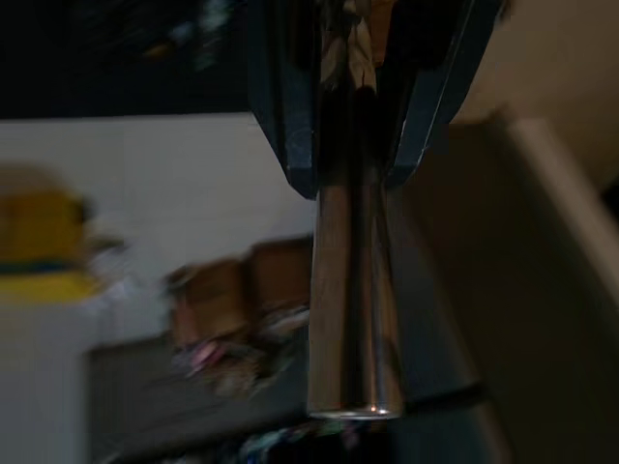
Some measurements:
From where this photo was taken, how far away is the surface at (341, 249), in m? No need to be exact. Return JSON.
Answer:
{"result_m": 0.07}
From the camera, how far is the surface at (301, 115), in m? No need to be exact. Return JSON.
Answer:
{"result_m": 0.07}
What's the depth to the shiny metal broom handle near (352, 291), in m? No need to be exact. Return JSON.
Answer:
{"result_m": 0.07}
